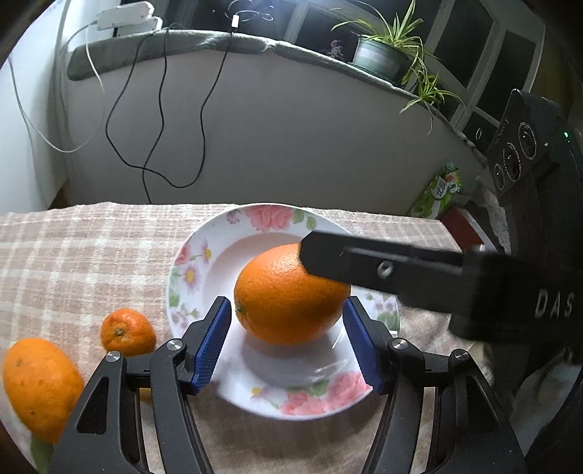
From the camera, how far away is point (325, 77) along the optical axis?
0.38m

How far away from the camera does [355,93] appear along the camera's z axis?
16.60 inches

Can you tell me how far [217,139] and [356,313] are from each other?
46.3 cm

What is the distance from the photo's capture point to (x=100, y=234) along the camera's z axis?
0.536 feet

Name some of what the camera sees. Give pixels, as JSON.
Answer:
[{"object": "white power strip", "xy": [123, 14]}, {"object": "grey cloth", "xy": [182, 39]}, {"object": "white cable", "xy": [47, 141]}, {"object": "potted spider plant", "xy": [386, 50]}]

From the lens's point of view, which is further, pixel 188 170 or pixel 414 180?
pixel 414 180

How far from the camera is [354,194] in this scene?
2.281 feet

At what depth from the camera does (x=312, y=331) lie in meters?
0.11

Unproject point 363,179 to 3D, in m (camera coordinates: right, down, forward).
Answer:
(0.236, -0.196, 0.653)

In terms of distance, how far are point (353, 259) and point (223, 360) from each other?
0.10 metres

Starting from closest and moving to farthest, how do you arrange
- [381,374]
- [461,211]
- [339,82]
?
[381,374] → [339,82] → [461,211]

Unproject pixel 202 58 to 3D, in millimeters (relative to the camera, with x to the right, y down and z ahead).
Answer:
(-154, -334, 282)

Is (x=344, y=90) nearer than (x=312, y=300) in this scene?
No

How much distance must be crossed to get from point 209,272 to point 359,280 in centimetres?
12.0

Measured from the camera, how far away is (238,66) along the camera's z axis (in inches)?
12.62

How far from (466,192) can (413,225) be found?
0.66 meters

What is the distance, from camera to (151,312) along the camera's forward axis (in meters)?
0.14

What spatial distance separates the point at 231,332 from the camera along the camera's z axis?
0.478 feet
